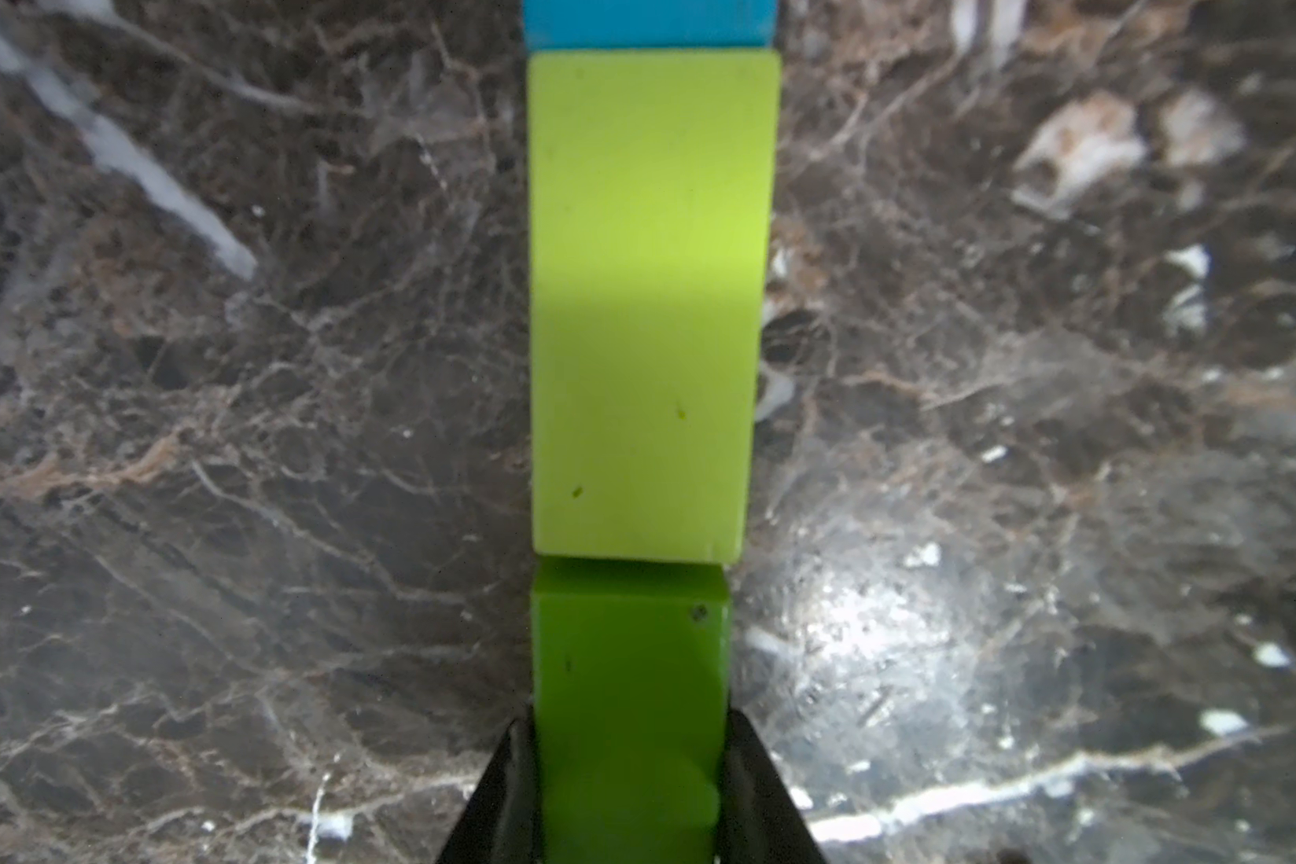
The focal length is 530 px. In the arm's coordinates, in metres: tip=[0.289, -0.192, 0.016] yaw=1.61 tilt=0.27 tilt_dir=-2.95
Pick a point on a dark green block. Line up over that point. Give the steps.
Dark green block: at (627, 632)
Spot straight below the gripper: (617, 735)
Error right in the picture: about 0.003 m
Error up in the picture: about 0.028 m
Picture right, in the arm's axes = (cos(yaw), sin(yaw)) = (cos(1.61), sin(1.61)) = (-0.039, 0.999)
Picture up, in the arm's axes = (-sin(yaw), cos(yaw)) = (-0.999, -0.039)
Move = error right * picture right + error up * picture up = 0.003 * (-0.039, 0.999) + 0.028 * (-0.999, -0.039) = (-0.028, 0.002) m
Goal = tip + move = (0.289, -0.192) + (-0.028, 0.002) = (0.261, -0.190) m
Distance to move = sqrt((-0.028)^2 + 0.002^2) = 0.028 m
Lined up before moving (within 0.02 m)? 0.028 >= 0.02, so no
